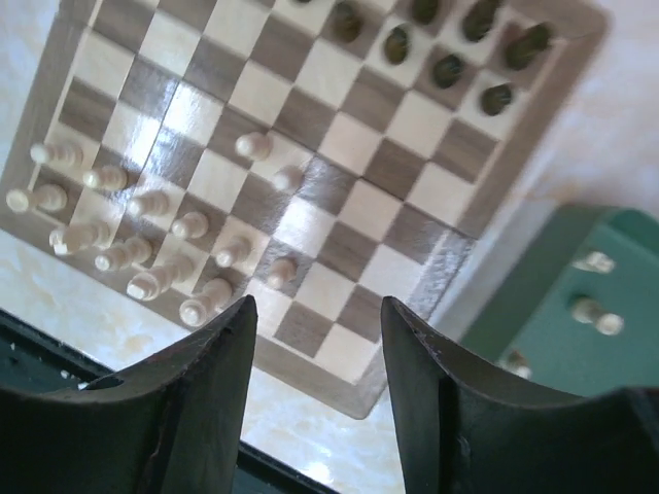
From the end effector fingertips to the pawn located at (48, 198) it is 0.20 m.
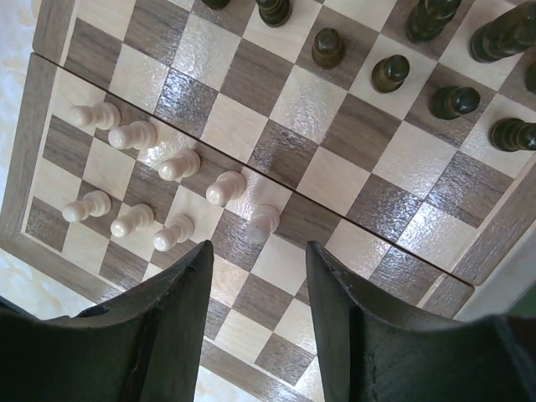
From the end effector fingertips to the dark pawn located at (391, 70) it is 0.09 m.
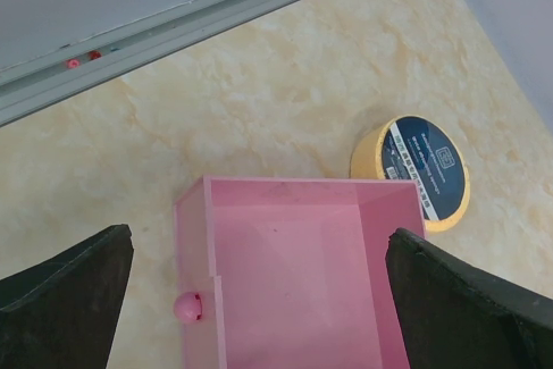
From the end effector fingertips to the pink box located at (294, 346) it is 0.21 m.
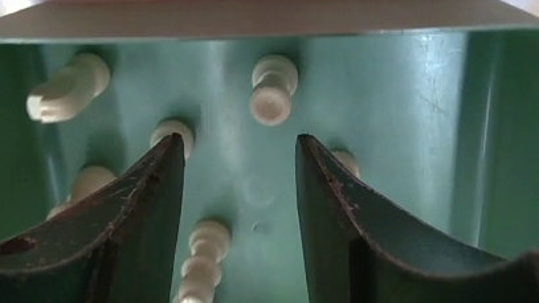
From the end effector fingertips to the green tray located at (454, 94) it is 0.09 m.
